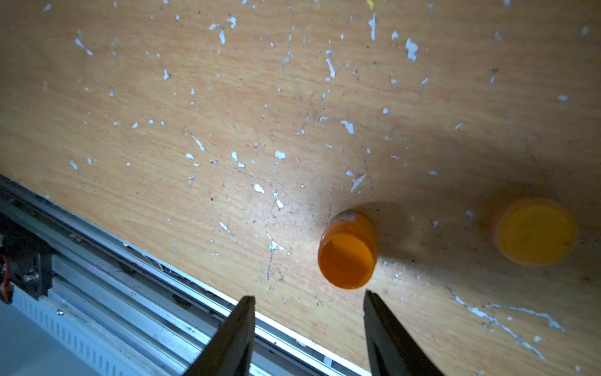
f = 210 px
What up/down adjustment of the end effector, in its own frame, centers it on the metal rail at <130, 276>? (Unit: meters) down 0.096 meters
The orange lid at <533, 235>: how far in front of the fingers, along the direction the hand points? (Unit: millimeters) 21 millimeters
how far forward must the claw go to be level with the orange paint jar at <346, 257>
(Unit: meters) 0.022 meters
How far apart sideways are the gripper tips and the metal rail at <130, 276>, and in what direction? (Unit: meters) left 0.191 meters
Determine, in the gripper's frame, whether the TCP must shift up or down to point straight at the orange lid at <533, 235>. up
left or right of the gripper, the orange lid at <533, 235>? right
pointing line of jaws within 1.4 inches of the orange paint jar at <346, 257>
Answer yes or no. yes
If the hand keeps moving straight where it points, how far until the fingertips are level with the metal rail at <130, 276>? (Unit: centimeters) 9.9 centimeters
